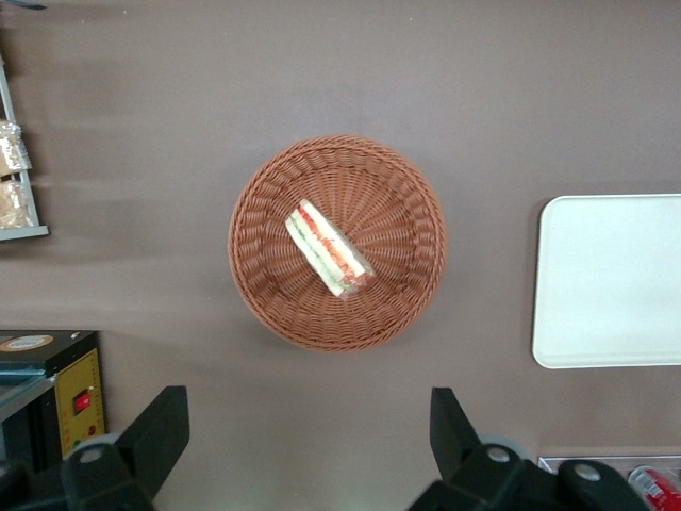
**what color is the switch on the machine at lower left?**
red

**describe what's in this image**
A wrapped sandwich sits in a round wicker basket on a grey surface, with a white tray to the right, a black and yellow machine at lower left, clear-wrapped items on a rack at the left edge, a red can at lower right and black gripper fingers at the bottom.

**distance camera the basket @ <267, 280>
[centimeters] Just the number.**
59.6

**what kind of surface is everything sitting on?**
Everything is on a plain, smooth grey surface.

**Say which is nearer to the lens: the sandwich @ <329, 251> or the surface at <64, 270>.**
sandwich @ <329, 251>

